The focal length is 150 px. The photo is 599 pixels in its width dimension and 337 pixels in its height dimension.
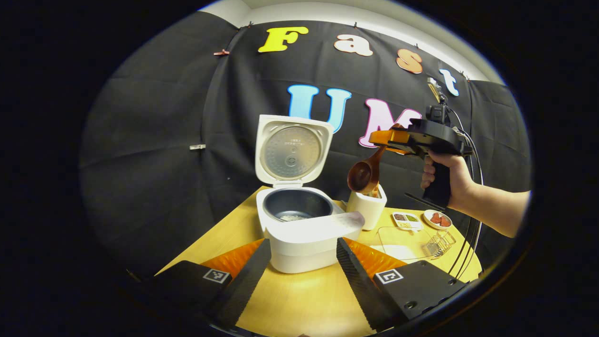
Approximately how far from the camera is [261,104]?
768 mm

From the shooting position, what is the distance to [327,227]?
27.6 cm

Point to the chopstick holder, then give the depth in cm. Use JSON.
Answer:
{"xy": [367, 207], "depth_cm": 49.1}

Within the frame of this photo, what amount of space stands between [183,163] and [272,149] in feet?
1.959

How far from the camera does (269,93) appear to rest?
2.472ft

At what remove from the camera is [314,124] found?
0.437 m

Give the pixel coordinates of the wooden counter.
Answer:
(301, 302)

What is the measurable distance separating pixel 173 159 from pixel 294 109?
0.720 meters

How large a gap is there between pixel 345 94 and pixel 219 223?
34.67 inches

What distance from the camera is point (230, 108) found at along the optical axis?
2.565ft

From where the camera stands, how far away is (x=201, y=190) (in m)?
0.825

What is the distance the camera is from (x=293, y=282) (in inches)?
10.90

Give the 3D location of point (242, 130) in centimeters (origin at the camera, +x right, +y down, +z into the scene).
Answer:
(-32.4, -24.6, 80.3)

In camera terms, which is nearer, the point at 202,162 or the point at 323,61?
the point at 323,61

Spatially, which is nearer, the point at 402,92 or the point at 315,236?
the point at 315,236

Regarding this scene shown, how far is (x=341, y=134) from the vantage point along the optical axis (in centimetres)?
74.9

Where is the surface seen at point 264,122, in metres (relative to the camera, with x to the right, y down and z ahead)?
(-0.098, -0.145, 0.398)

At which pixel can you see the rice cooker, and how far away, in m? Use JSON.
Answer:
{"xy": [301, 235], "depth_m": 0.250}

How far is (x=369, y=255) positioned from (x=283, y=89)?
87.3 cm

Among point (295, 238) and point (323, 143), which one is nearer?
point (295, 238)
